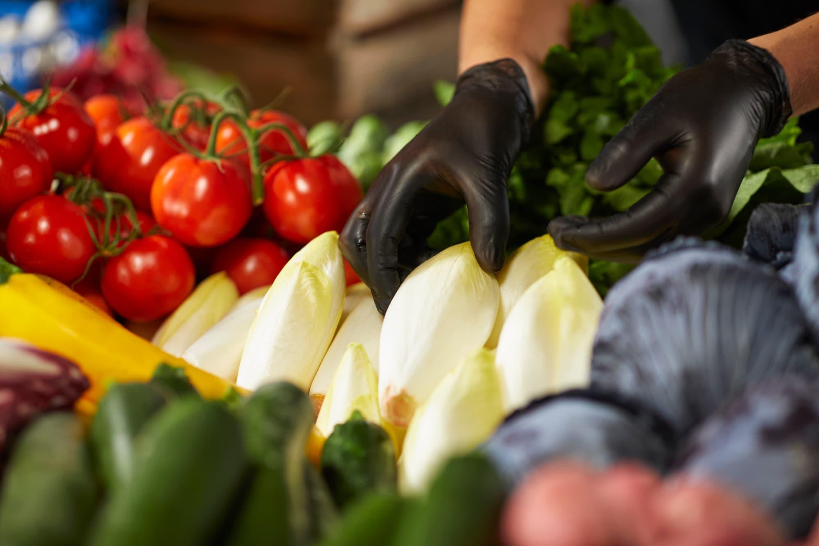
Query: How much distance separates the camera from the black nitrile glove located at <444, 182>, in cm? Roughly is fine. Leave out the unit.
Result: 61
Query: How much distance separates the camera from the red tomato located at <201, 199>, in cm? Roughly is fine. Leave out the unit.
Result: 66
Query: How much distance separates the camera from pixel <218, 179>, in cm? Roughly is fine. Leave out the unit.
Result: 67
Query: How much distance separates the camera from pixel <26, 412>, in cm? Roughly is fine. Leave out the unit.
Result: 44
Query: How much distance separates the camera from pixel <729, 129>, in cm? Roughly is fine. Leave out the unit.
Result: 54
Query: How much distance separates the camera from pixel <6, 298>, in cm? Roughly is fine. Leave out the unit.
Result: 53
